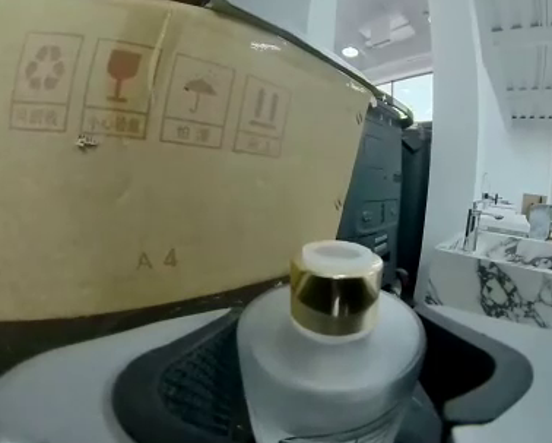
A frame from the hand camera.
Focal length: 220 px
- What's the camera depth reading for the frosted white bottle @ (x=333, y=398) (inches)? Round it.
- About 3 inches.
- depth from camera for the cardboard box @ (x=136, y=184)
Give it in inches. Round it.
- About 7 inches.
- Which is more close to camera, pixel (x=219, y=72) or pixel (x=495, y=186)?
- Pixel (x=219, y=72).
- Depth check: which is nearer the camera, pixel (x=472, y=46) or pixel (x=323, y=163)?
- Pixel (x=323, y=163).
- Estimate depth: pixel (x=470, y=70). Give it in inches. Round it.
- About 26 inches.
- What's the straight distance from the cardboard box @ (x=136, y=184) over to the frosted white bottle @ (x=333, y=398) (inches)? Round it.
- About 7 inches.
